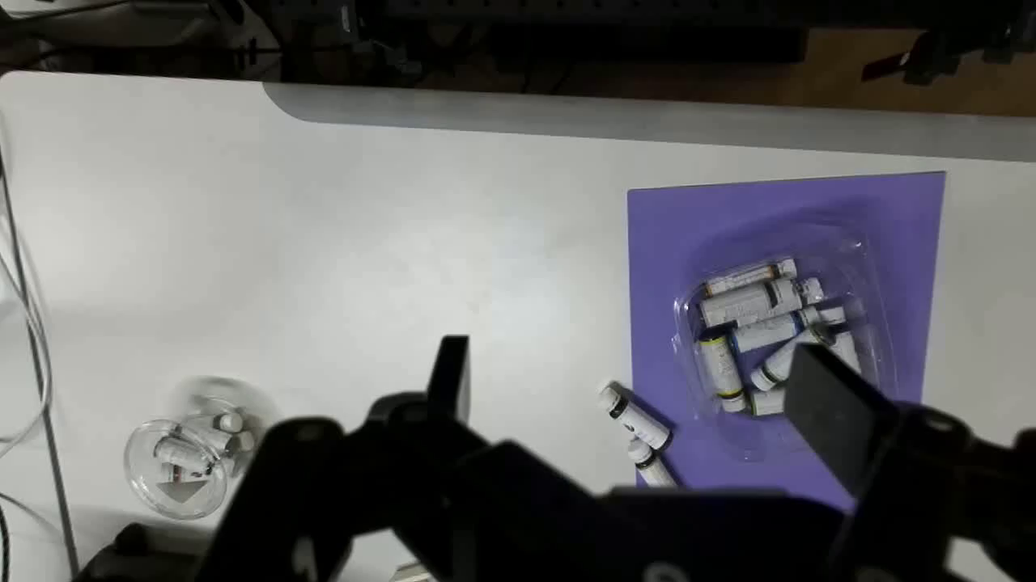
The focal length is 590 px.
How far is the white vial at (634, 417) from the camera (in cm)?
56.2
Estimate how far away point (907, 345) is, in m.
0.537
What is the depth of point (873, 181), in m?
0.506
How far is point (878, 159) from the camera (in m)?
0.501
